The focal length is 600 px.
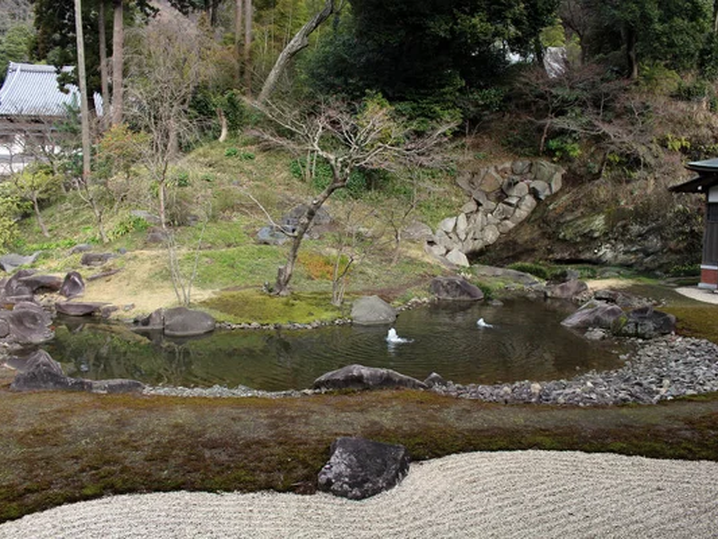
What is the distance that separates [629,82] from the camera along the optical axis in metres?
22.2

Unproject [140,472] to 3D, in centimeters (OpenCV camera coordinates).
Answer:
(-183, 170, 505)

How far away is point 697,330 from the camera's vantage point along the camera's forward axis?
36.7ft

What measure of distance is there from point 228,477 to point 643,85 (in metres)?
23.3

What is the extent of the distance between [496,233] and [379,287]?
7.31m

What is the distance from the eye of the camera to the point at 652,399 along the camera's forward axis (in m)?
7.31

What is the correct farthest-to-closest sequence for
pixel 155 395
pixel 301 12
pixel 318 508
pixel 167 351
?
1. pixel 301 12
2. pixel 167 351
3. pixel 155 395
4. pixel 318 508

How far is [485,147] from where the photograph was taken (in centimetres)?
2491

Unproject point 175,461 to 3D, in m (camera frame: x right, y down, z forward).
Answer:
(-1.60, 1.67, 5.25)

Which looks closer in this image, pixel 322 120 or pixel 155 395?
pixel 155 395

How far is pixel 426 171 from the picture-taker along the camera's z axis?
23.6 metres

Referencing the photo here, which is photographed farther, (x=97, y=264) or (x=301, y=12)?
(x=301, y=12)

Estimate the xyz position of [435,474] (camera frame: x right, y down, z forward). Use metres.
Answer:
(0.65, 1.74, 5.08)

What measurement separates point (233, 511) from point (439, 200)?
19212 mm

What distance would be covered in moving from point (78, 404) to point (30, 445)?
1191 mm

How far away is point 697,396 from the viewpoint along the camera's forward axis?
738cm

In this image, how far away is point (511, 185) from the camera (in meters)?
22.9

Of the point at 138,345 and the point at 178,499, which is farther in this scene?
the point at 138,345

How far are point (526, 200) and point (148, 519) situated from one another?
2011 centimetres

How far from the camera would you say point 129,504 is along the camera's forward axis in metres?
4.53

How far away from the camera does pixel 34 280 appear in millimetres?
15381

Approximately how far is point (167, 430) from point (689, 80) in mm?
24767

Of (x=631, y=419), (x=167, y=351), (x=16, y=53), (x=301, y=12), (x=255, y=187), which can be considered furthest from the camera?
(x=16, y=53)
